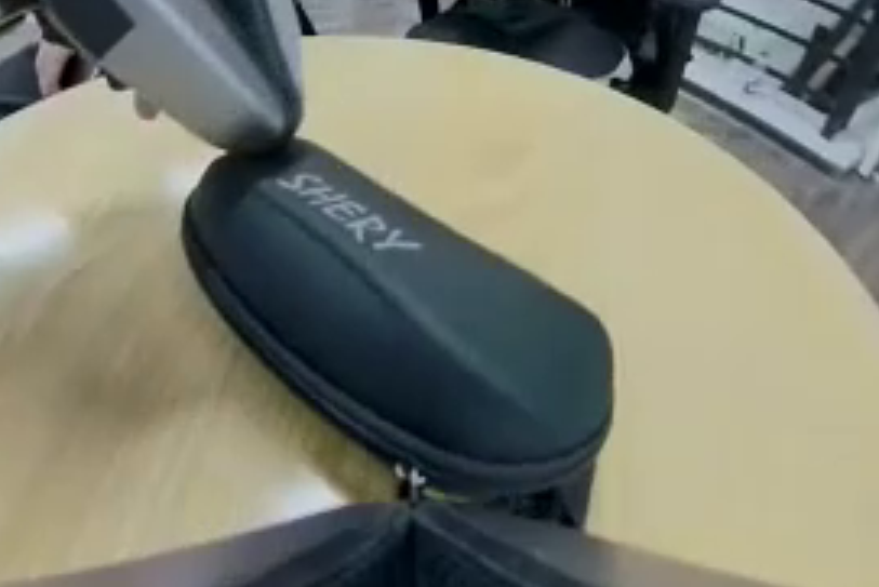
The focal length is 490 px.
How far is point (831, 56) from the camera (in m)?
1.671
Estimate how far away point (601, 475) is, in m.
0.139
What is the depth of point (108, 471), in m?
0.134
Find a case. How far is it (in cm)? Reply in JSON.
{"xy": [397, 296], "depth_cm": 12.6}
